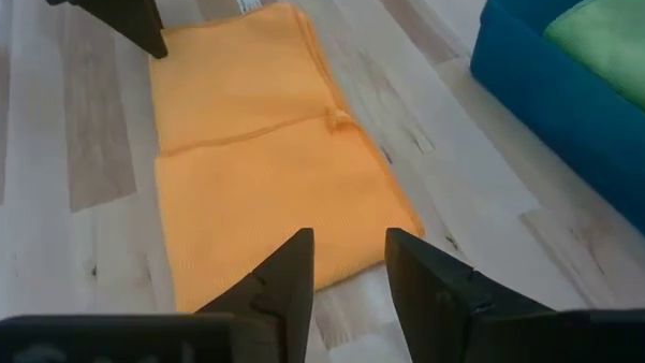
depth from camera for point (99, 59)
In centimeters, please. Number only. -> 31.1
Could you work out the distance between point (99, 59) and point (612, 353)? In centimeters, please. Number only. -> 38.3
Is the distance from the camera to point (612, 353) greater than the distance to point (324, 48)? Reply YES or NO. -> NO.
